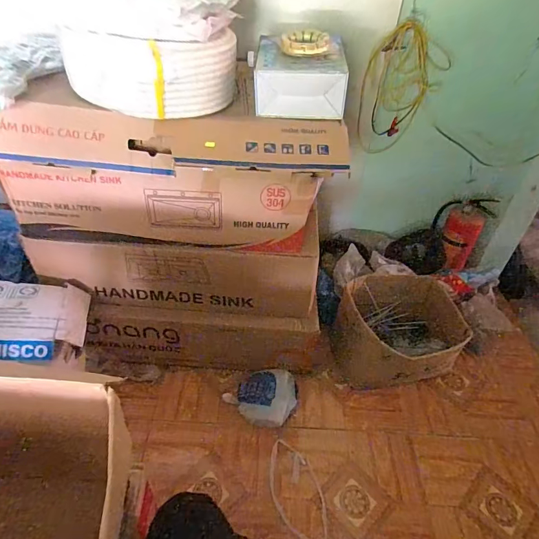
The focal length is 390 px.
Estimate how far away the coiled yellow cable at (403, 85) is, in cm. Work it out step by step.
Edge pixels: (429, 34), (357, 137)
Actual span ~ 43.1 cm
Span in the image = sqrt((429 - 357)**2 + (137 - 34)**2) = 126 px
Depth = focal length * actual span / span in the image = 390 * 43.1 / 126 = 133.4 cm
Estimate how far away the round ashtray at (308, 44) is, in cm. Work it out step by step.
Edge pixels: (279, 43), (330, 43)
Actual span ~ 12.7 cm
Span in the image = 330 - 279 = 51 px
Depth = focal length * actual span / span in the image = 390 * 12.7 / 51 = 97.1 cm
